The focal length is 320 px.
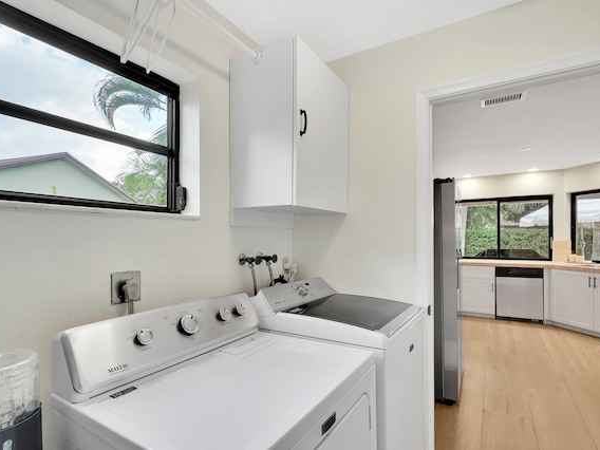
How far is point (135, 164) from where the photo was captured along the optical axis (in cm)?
140

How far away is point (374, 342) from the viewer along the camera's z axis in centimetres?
118

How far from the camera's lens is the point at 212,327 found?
47.9 inches

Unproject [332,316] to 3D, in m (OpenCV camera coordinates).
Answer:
(0.14, 0.39, 1.39)

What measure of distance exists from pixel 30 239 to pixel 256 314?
33.6 inches

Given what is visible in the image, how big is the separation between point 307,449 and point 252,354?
43cm

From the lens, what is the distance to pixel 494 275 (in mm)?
5177

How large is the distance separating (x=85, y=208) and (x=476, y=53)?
188 centimetres

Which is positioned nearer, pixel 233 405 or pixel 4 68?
pixel 233 405

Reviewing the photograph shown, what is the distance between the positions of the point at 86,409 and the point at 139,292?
50 cm

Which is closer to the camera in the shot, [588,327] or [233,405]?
[233,405]

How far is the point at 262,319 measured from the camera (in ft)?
4.80

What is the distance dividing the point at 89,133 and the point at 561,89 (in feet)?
9.98

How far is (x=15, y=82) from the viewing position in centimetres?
101

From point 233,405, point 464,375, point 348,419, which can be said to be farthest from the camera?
point 464,375

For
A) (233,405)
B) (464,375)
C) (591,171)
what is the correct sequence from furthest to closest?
(591,171), (464,375), (233,405)

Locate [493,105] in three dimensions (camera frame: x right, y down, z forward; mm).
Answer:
(1545, -957, 2620)

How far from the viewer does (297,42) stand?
1465mm

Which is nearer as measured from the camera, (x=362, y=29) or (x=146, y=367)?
(x=146, y=367)

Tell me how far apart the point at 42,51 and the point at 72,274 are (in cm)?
77

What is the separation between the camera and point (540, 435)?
7.19ft

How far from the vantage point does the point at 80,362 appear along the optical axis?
838 millimetres

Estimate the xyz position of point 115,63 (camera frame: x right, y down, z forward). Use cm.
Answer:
(-75, -65, 129)
